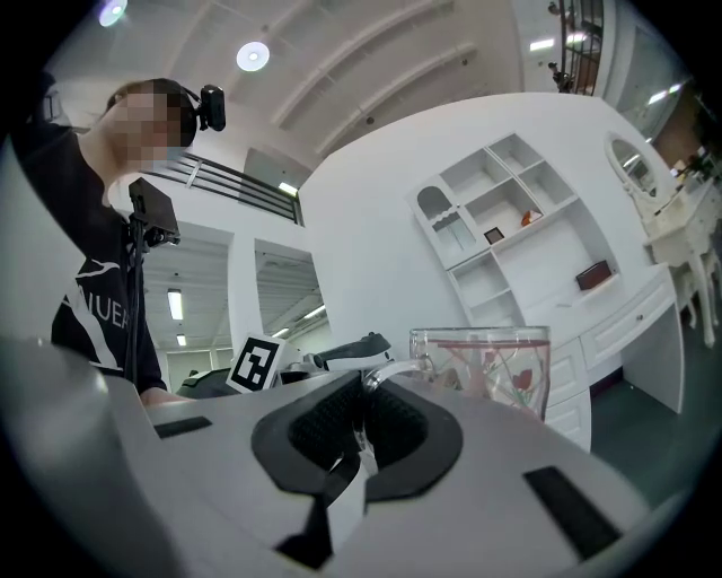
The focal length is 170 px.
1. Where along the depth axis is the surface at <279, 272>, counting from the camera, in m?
Around 2.747 metres.
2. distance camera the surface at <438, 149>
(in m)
Around 1.261 metres.
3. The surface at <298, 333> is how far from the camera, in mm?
Around 5277 millimetres.
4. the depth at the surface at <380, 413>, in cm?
Around 8.4 centimetres.
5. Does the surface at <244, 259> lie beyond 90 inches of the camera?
No.
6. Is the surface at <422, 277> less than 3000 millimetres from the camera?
Yes.
